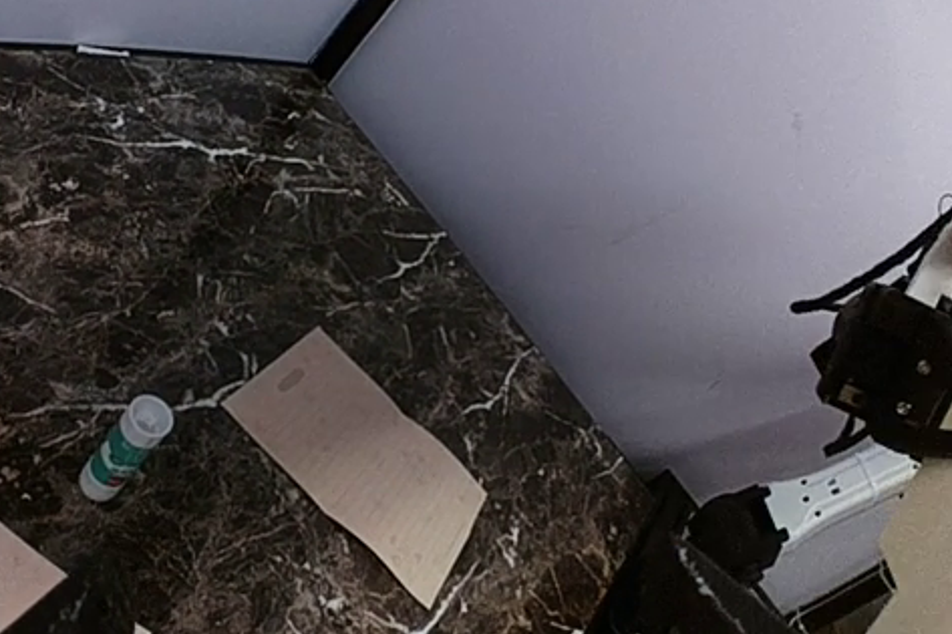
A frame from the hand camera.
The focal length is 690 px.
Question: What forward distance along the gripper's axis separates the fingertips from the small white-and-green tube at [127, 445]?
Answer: Roughly 0.179 meters ahead of the tips.

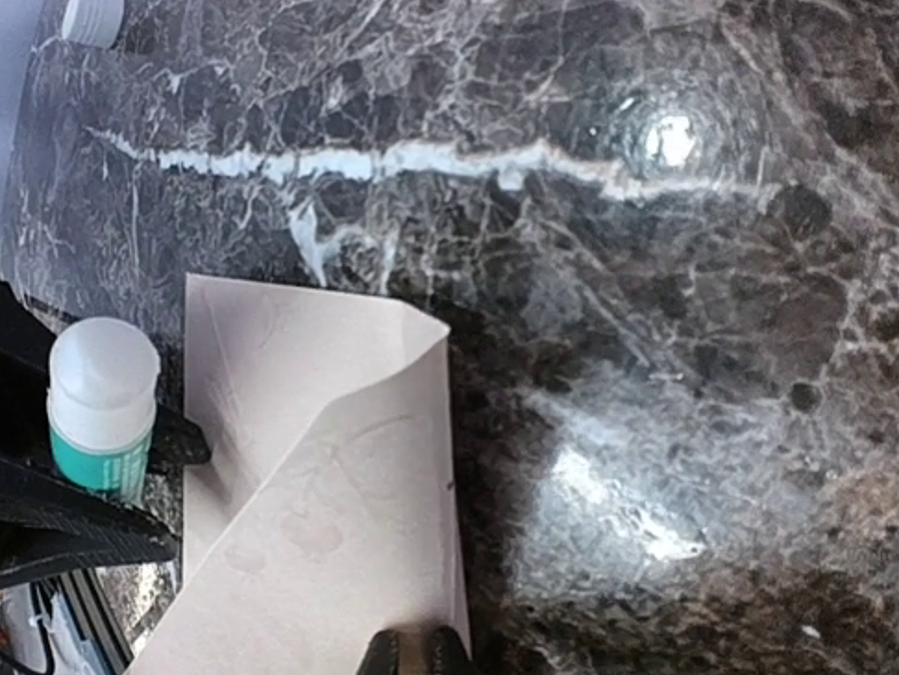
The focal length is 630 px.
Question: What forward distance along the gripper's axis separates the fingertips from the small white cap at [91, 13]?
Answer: Roughly 0.193 meters ahead of the tips.

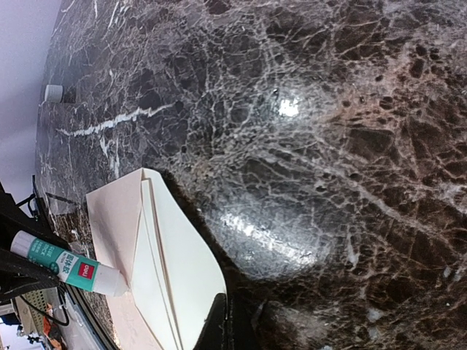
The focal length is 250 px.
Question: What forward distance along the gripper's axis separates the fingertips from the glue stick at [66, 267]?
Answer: Roughly 0.034 meters ahead of the tips.

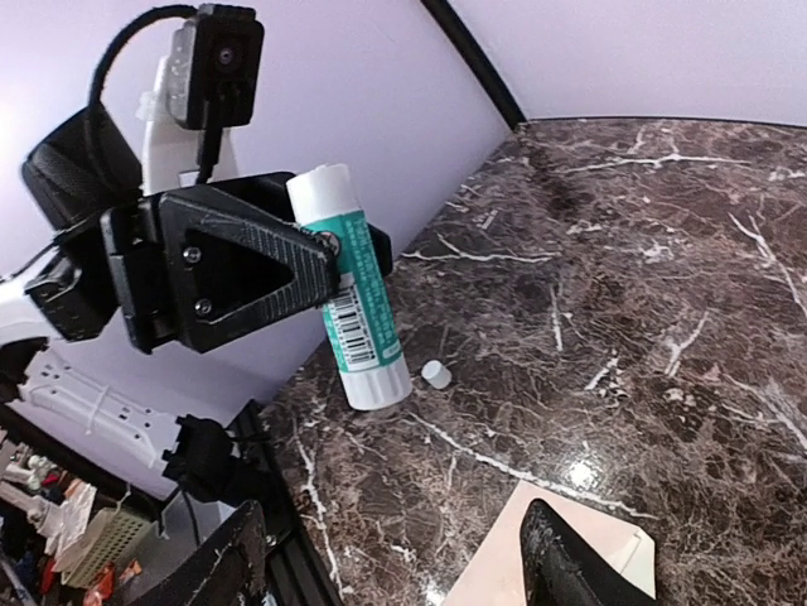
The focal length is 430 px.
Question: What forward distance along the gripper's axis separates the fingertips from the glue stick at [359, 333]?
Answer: Roughly 0.057 meters ahead of the tips.

